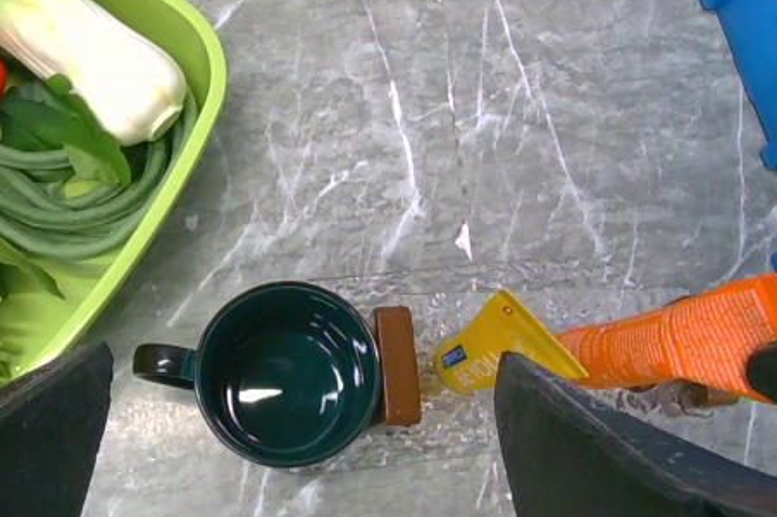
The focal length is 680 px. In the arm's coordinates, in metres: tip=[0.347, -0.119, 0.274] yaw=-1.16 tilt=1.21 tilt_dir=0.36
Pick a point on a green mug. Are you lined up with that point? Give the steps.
Green mug: pixel (283, 369)
Going straight down, the gripper lands at: (265, 447)
Gap right in the image ≈ 0.010 m
Gap up in the image ≈ 0.048 m
Image right, in the arm's axes = (cos(yaw), sin(yaw)) = (cos(-1.16), sin(-1.16)) = (0.399, -0.917)
Image up, in the arm's axes = (-sin(yaw), cos(yaw)) = (0.917, 0.399)
Move = gap right * image right + gap up * image up = 0.010 * (0.399, -0.917) + 0.048 * (0.917, 0.399) = (0.048, 0.010) m
Target = tip + move = (0.347, -0.119) + (0.048, 0.010) = (0.395, -0.109) m
Distance to move = sqrt(0.048^2 + 0.010^2) = 0.049 m
Lined up (within 0.02 m)? 0.049 >= 0.02, so no
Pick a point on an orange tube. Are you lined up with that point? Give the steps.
Orange tube: pixel (700, 338)
Going straight down, the gripper lands at: (265, 447)
Gap right in the image ≈ 0.149 m
Gap up in the image ≈ 0.028 m
Image right, in the arm's axes = (cos(yaw), sin(yaw)) = (cos(-1.16), sin(-1.16)) = (0.399, -0.917)
Image up, in the arm's axes = (-sin(yaw), cos(yaw)) = (0.917, 0.399)
Move = gap right * image right + gap up * image up = 0.149 * (0.399, -0.917) + 0.028 * (0.917, 0.399) = (0.085, -0.125) m
Target = tip + move = (0.347, -0.119) + (0.085, -0.125) = (0.432, -0.244) m
Distance to move = sqrt(0.085^2 + (-0.125)^2) = 0.151 m
Lined up (within 0.02 m)? 0.151 >= 0.02, so no
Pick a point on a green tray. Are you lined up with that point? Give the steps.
Green tray: pixel (38, 323)
Going straight down, the gripper lands at: (265, 447)
Gap right in the image ≈ -0.133 m
Gap up in the image ≈ 0.072 m
Image right, in the arm's axes = (cos(yaw), sin(yaw)) = (cos(-1.16), sin(-1.16)) = (0.399, -0.917)
Image up, in the arm's axes = (-sin(yaw), cos(yaw)) = (0.917, 0.399)
Move = gap right * image right + gap up * image up = -0.133 * (0.399, -0.917) + 0.072 * (0.917, 0.399) = (0.013, 0.151) m
Target = tip + move = (0.347, -0.119) + (0.013, 0.151) = (0.360, 0.032) m
Distance to move = sqrt(0.013^2 + 0.151^2) = 0.152 m
Lined up (within 0.02 m)? 0.152 >= 0.02, so no
